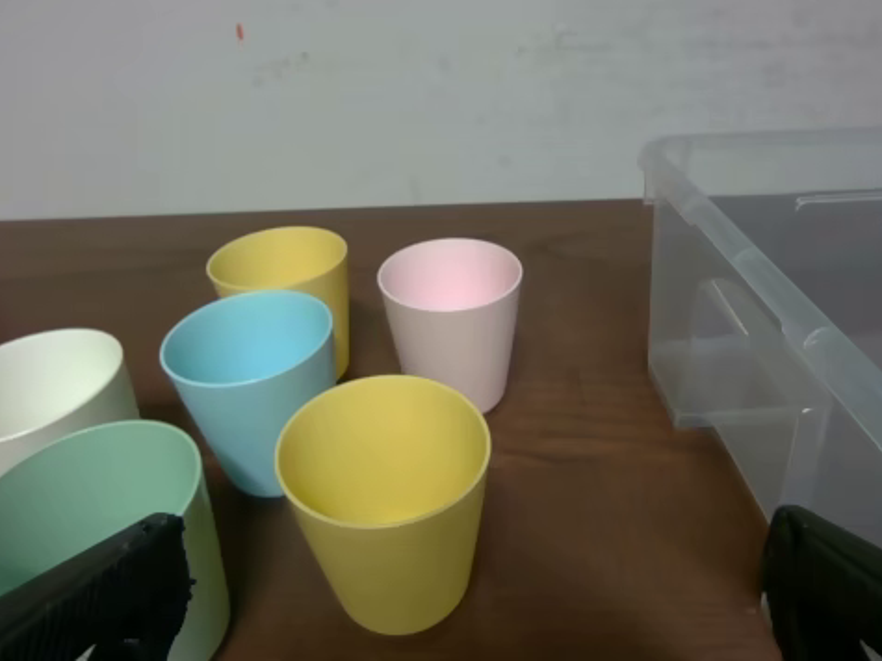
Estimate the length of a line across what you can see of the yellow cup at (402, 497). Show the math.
Real size ≈ 9.7 cm
Opposite edges: (351, 383), (452, 607)
Size in pixels = sqrt((452 - 351)^2 + (607 - 383)^2) = 246 px
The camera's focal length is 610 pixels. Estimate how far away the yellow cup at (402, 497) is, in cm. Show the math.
Distance = focal length * real size / size in pixels = 610 * 9.7 / 246 = 24.1 cm
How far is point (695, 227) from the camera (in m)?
0.26
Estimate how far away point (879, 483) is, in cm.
19.0
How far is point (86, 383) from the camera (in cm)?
28.4
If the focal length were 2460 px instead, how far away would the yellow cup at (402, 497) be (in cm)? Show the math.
Distance = focal length * real size / size in pixels = 2460 * 9.7 / 246 = 97.0 cm
